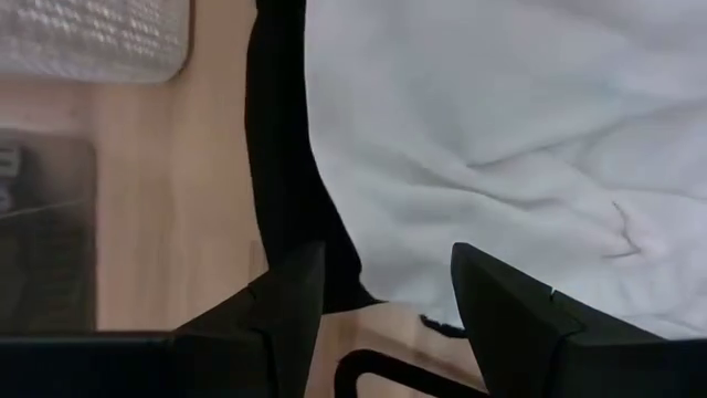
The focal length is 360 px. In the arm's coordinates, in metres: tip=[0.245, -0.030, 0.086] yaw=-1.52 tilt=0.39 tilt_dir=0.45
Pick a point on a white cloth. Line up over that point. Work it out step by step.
White cloth: pixel (509, 111)
Where the gripper would land: (394, 253)
Offset right in the image ≈ 0.044 m
Offset up in the image ≈ 0.053 m
Image right, in the arm's axes = (cos(yaw), sin(yaw)) = (cos(-1.52), sin(-1.52)) = (0.051, -0.999)
Image up, in the arm's axes = (-sin(yaw), cos(yaw)) = (0.999, 0.051)
Move = offset right · image right + offset up · image up = 0.044 · (0.051, -0.999) + 0.053 · (0.999, 0.051) = (0.055, -0.041) m
New position = tip + move = (0.245, -0.030) + (0.055, -0.041) = (0.300, -0.071) m
Length of the move = √(0.055² + (-0.041)²) = 0.069 m
Lined up already (within 0.02 m)? 0.069 ≥ 0.02, so no
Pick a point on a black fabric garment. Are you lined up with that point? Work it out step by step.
Black fabric garment: pixel (295, 210)
Where the gripper would land: (394, 253)
Offset right in the image ≈ -0.043 m
Offset up in the image ≈ 0.016 m
Image right, in the arm's axes = (cos(yaw), sin(yaw)) = (cos(-1.52), sin(-1.52)) = (0.051, -0.999)
Image up, in the arm's axes = (-sin(yaw), cos(yaw)) = (0.999, 0.051)
Move = offset right · image right + offset up · image up = -0.043 · (0.051, -0.999) + 0.016 · (0.999, 0.051) = (0.014, 0.044) m
New position = tip + move = (0.245, -0.030) + (0.014, 0.044) = (0.259, 0.014) m
Length of the move = √(0.014² + 0.044²) = 0.046 m
Lined up (within 0.02 m)? 0.046 ≥ 0.02, so no
